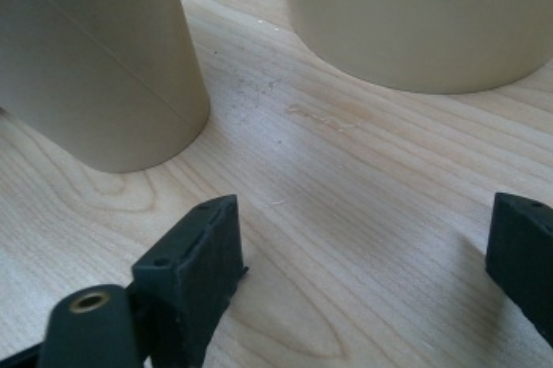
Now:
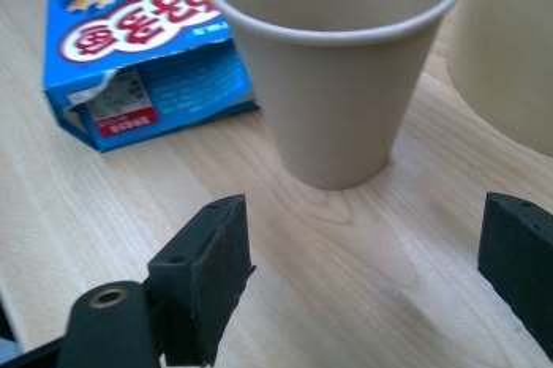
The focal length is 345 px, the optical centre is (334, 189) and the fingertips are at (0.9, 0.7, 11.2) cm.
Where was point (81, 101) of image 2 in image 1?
out of view
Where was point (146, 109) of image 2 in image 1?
out of view
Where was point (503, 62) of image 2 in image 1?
out of view
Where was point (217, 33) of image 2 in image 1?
out of view
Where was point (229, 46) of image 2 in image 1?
out of view
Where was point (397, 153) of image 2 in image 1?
[218, 115]
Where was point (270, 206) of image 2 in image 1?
[47, 204]
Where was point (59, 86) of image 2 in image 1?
out of view
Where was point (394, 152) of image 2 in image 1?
[214, 114]
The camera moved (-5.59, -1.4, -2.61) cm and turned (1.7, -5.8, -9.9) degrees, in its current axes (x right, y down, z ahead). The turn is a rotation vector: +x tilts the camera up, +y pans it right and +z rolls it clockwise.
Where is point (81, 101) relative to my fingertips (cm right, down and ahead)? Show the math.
In image 1: out of view, so can't triangulate
Depth ≈ 13.7 cm
Right of the camera ≈ -10.2 cm
Down from the camera ≈ -3.5 cm
From the fingertips = (right, down, depth) − fingertips = (-10.2, -3.5, 13.7) − (0.9, 0.7, 11.2) = (-11.1, -4.2, 2.5) cm
Would the fingertips close on that exact spot? no
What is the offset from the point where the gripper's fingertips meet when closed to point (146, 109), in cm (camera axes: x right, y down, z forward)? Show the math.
In image 1: out of view, so can't triangulate
Depth ≈ 15.7 cm
Right of the camera = (x − centre x) × depth ÷ focal length = (146 − 334) × 15.7 ÷ 345 = -8.6 cm
Down from the camera = (y − centre y) × depth ÷ focal length = (109 − 189) × 15.7 ÷ 345 = -3.6 cm
From the fingertips = (right, down, depth) − fingertips = (-8.6, -3.6, 15.7) − (0.9, 0.7, 11.2) = (-9.5, -4.3, 4.5) cm
Would the fingertips close on that exact spot? no
